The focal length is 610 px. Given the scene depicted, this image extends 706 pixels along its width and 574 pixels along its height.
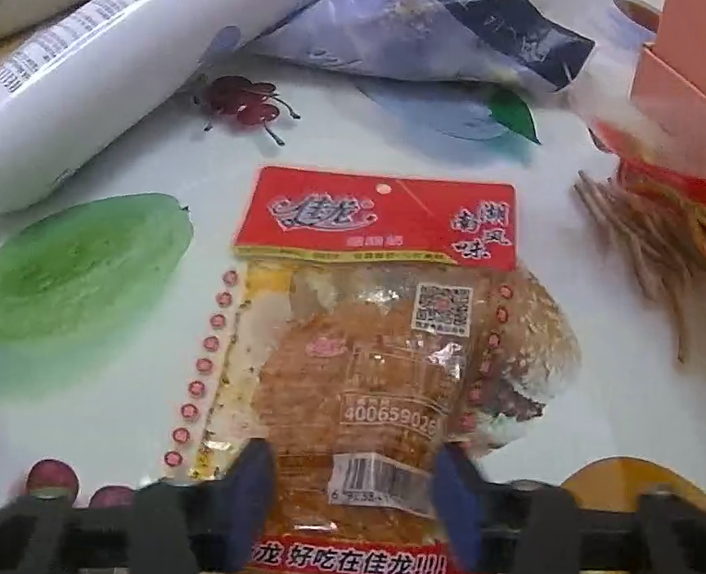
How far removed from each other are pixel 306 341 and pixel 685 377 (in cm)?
13.0

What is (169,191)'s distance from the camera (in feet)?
0.797

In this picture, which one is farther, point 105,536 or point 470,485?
point 470,485

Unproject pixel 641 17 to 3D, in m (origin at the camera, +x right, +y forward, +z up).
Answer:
(0.189, 0.344, 0.179)

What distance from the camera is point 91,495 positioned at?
0.537 ft

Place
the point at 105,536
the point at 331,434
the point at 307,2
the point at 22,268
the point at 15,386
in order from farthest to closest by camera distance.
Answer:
the point at 307,2
the point at 22,268
the point at 15,386
the point at 331,434
the point at 105,536

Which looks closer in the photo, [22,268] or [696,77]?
[22,268]

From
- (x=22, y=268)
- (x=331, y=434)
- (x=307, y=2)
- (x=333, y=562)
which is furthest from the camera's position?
(x=307, y=2)

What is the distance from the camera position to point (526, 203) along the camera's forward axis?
23.6 cm

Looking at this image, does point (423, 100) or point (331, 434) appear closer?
point (331, 434)

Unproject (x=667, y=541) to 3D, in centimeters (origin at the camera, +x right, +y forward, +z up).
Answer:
(4.6, 7.6, -3.7)

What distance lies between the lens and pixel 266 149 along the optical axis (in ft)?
0.844

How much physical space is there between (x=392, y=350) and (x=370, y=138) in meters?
0.109

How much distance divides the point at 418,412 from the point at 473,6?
186 millimetres

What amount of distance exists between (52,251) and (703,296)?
25.5 cm

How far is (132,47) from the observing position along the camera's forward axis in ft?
0.743

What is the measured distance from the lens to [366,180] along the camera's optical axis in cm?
24.3

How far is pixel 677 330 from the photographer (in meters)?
0.199

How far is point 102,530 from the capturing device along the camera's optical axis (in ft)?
0.278

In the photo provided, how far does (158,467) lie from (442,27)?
0.704 ft

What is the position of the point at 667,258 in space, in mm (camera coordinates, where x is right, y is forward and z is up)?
(124, 220, 12)

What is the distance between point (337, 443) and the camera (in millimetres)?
164

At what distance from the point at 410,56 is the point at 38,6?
0.828 ft
